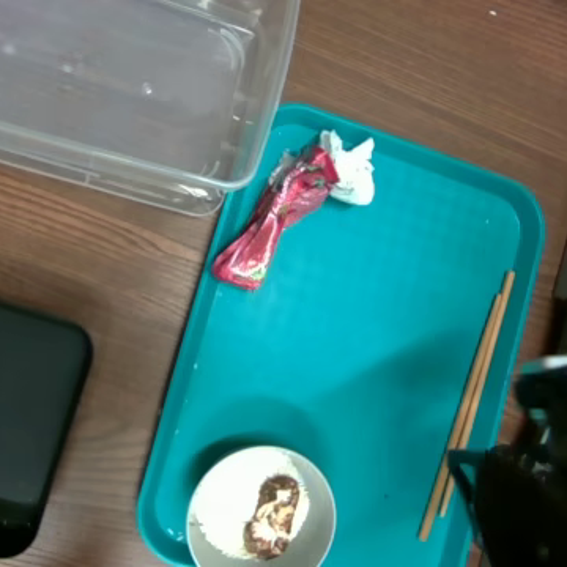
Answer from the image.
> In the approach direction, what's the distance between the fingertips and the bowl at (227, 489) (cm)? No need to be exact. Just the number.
24
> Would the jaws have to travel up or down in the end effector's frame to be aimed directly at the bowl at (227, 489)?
down
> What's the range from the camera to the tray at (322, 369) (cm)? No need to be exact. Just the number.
46
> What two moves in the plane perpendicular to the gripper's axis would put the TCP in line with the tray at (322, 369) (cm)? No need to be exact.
right 8, down 20
